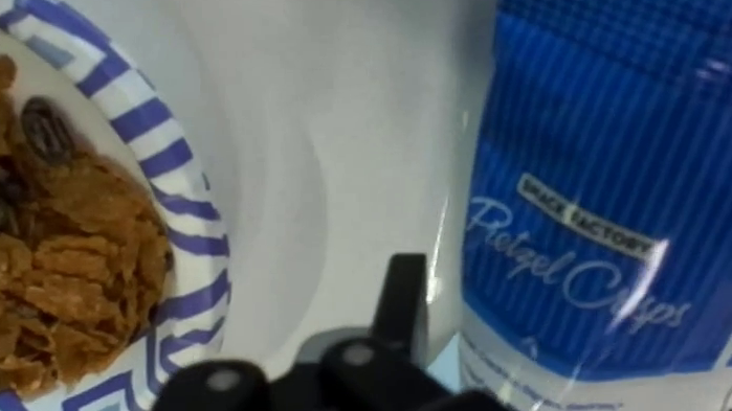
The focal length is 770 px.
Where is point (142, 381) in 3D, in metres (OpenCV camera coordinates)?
(-0.058, 0.047, 0.215)

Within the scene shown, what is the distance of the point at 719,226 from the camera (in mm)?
137

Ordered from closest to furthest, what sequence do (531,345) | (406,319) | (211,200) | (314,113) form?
(406,319) < (531,345) < (211,200) < (314,113)

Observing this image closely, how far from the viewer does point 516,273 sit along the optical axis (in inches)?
6.26

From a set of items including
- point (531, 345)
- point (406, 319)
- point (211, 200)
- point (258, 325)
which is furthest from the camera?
point (258, 325)

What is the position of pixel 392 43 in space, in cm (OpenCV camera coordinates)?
(0.7, -4.1, 19.7)

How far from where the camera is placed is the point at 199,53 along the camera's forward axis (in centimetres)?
20.7

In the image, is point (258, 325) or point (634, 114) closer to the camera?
point (634, 114)

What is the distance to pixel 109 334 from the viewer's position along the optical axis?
234 millimetres

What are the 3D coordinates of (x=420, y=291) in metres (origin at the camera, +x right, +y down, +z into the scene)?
(0.011, 0.016, 0.146)

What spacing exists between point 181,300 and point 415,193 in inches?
2.62

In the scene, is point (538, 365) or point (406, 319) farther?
point (538, 365)

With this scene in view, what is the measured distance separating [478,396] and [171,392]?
4.3 centimetres

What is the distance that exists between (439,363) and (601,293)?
97mm

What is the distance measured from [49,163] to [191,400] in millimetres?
131

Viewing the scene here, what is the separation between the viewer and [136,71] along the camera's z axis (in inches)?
6.94

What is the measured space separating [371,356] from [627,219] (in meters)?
0.06

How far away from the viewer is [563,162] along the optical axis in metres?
0.14

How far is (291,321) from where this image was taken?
23.9 cm

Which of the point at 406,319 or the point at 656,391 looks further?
the point at 656,391

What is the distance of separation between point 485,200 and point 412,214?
2.26 inches

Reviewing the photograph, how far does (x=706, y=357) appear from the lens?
0.16m

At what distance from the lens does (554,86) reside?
0.14m
